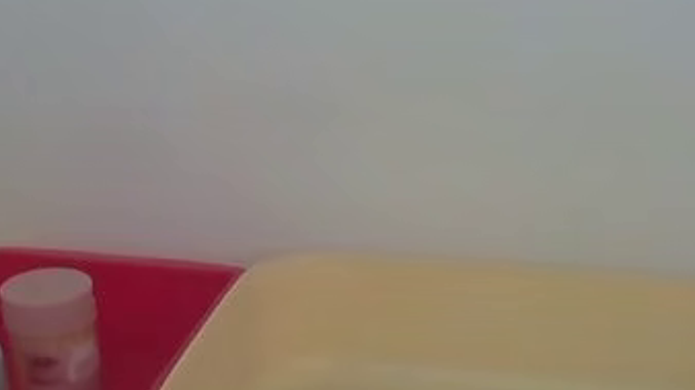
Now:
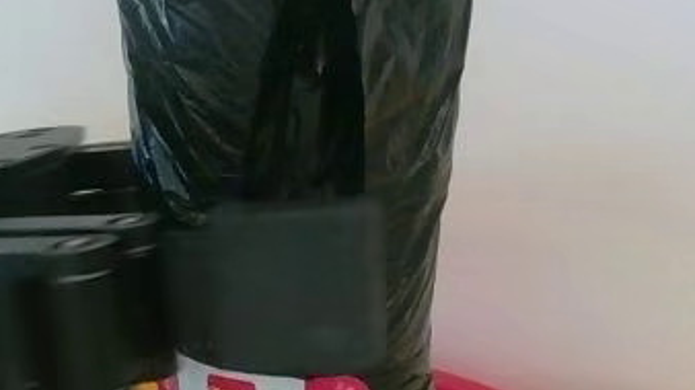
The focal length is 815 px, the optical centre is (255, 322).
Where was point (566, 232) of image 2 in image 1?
[242, 133]
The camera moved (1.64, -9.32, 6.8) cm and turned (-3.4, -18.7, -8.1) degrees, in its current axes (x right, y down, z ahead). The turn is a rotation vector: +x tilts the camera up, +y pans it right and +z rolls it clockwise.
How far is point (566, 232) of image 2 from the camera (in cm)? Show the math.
Match in image 1: (242, 133)
Lens distortion: small
Without the rotation = (242, 133) rotated by (3.4, 18.7, 8.1) degrees = (551, 89)
Disparity in y = 89 - 232 = -143 px
Pixels from centre = 89 - 322 = -233 px
Depth = (focal length × move down - pixels from centre × move ahead) / disparity = (815 × (-9.32) - (-233) × 6.8) / (-143) = (-7595.8 - (-1584.4)) / (-143) = -6011.4 / (-143) = 42.0 cm
